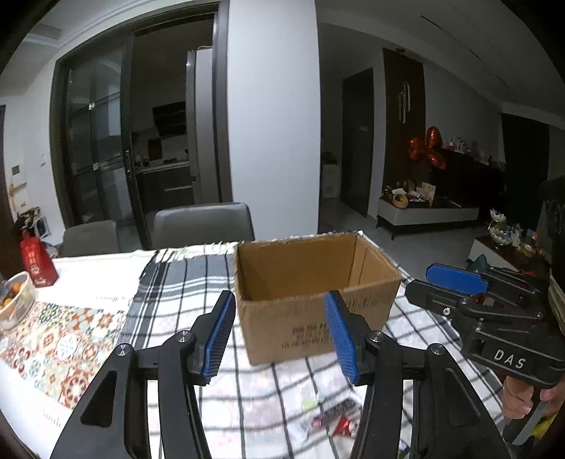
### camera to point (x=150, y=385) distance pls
Close to 9.8 inches.

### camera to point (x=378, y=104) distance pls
Close to 80.9 inches.

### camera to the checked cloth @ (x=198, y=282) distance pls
Close to 20.1 inches.

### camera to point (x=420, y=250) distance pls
Close to 78.5 inches.

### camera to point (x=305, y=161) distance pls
Close to 53.6 inches.

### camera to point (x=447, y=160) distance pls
Close to 83.2 inches.

